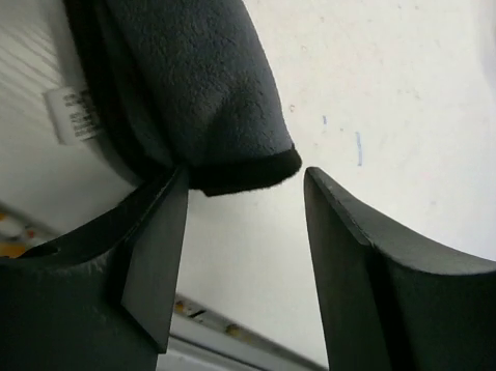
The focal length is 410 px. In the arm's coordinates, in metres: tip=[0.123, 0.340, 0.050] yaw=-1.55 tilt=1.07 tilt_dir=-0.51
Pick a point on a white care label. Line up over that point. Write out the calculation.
White care label: at (76, 119)
Where the gripper would land: (240, 177)
Error right in the image ≈ -0.044 m
Error up in the image ≈ 0.022 m
Image right, in the arm's axes = (cos(yaw), sin(yaw)) = (cos(-1.55), sin(-1.55)) = (0.021, -1.000)
Image up, in the arm's axes = (-sin(yaw), cos(yaw)) = (1.000, 0.021)
Move = error right · image right + error up · image up = -0.044 · (0.021, -1.000) + 0.022 · (1.000, 0.021) = (0.021, 0.044) m
New position = tip + move = (0.123, 0.340) + (0.021, 0.044) = (0.144, 0.384) m
Distance to move = √(0.021² + 0.044²) = 0.049 m
Already lined up (within 0.02 m)? 0.049 ≥ 0.02, so no
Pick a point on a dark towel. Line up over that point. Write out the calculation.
Dark towel: at (180, 78)
Where the gripper would land: (240, 177)
Error right in the image ≈ -0.020 m
Error up in the image ≈ 0.036 m
Image right, in the arm's axes = (cos(yaw), sin(yaw)) = (cos(-1.55), sin(-1.55)) = (0.021, -1.000)
Image up, in the arm's axes = (-sin(yaw), cos(yaw)) = (1.000, 0.021)
Move = error right · image right + error up · image up = -0.020 · (0.021, -1.000) + 0.036 · (1.000, 0.021) = (0.036, 0.021) m
New position = tip + move = (0.123, 0.340) + (0.036, 0.021) = (0.159, 0.361) m
Distance to move = √(0.036² + 0.021²) = 0.042 m
Already lined up (within 0.02 m)? 0.042 ≥ 0.02, so no
